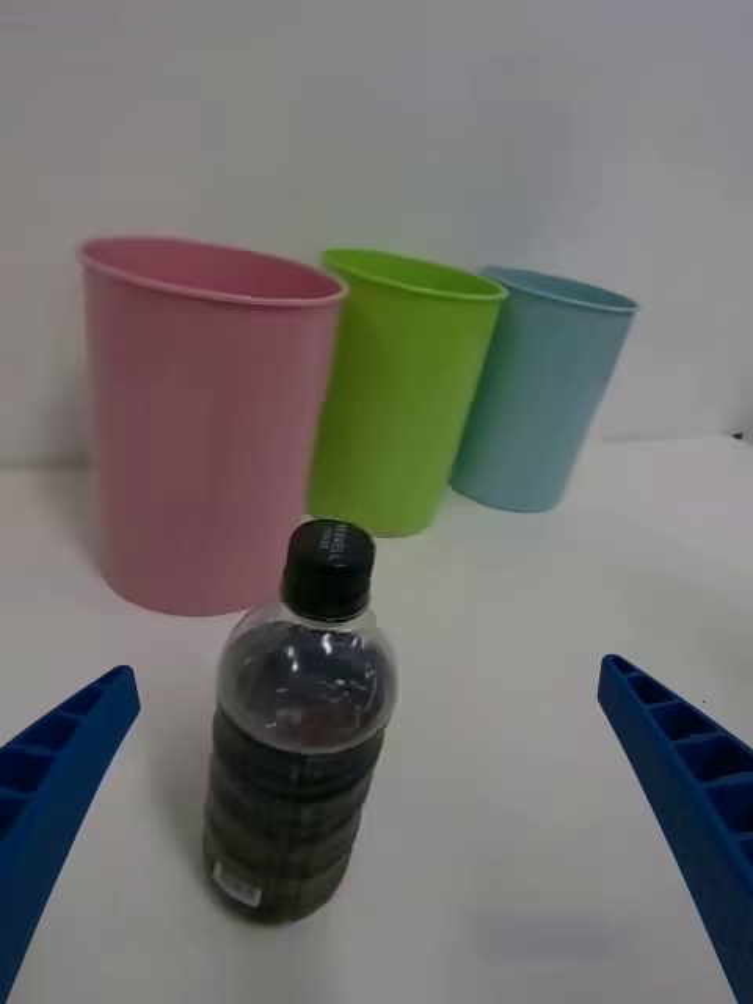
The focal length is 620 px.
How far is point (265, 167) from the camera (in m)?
0.518
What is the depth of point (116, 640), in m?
0.400
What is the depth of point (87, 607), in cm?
42.0
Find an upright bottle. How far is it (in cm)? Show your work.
Pixel: (298, 738)
Opposite edges: (213, 713), (385, 730)
Span in pixels = sqrt((385 - 213)^2 + (730 - 713)^2) = 173 px
Actual span ≈ 6.4 cm
Depth = focal length * actual span / span in pixels = 620 * 6.4 / 173 = 22.9 cm
